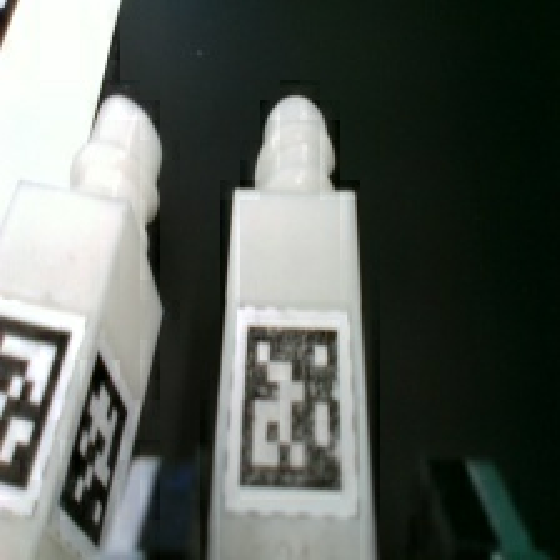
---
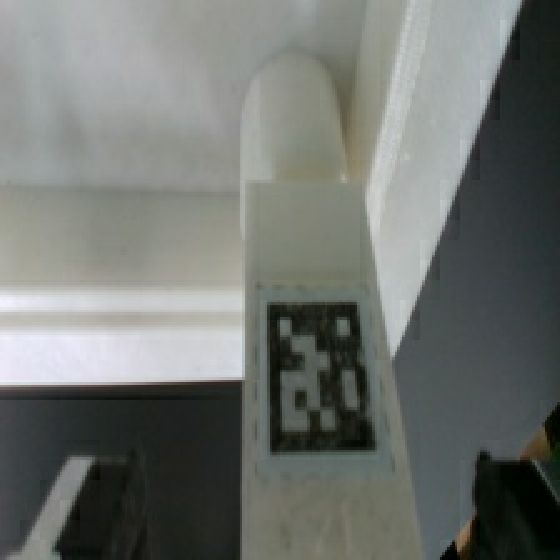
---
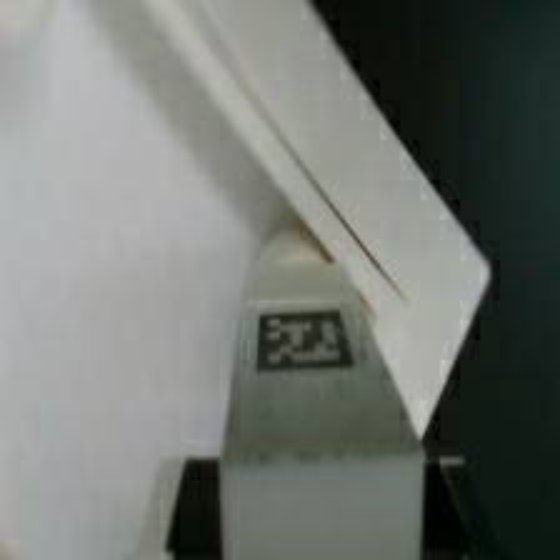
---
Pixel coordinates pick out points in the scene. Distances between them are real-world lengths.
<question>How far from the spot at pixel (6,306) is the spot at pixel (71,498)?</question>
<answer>4.6 centimetres</answer>
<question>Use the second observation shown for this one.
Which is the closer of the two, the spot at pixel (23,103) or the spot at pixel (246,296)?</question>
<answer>The spot at pixel (246,296)</answer>
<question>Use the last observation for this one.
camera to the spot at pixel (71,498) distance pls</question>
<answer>15.1 centimetres</answer>
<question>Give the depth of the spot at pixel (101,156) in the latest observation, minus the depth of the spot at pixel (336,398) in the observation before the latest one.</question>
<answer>5.6 centimetres</answer>
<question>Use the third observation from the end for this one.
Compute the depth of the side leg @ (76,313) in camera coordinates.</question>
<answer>8.1 centimetres</answer>
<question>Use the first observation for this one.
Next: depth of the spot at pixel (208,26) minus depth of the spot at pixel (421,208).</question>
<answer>3.3 centimetres</answer>
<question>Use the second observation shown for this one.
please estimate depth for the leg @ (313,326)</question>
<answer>8.5 centimetres</answer>
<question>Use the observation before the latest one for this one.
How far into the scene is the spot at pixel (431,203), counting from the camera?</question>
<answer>11.8 centimetres</answer>
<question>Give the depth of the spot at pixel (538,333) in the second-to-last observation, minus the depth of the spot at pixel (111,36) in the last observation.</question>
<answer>7.9 centimetres</answer>
